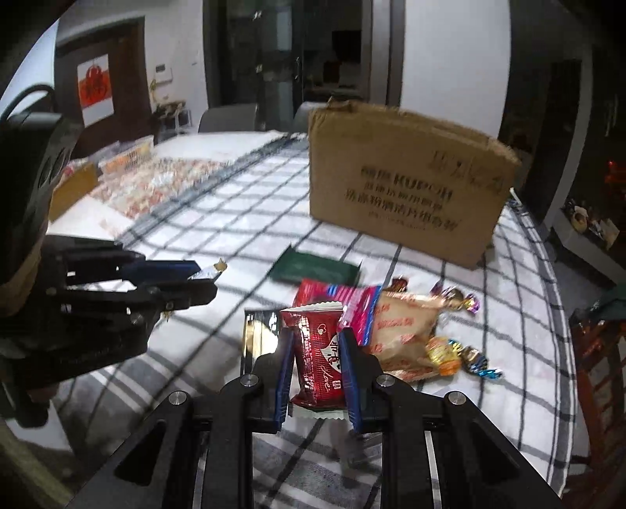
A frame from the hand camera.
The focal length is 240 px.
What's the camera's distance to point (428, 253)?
0.281 metres
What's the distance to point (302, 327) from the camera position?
0.118 metres
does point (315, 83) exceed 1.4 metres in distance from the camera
yes
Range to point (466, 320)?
0.212 metres
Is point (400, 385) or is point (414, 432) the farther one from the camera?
point (400, 385)
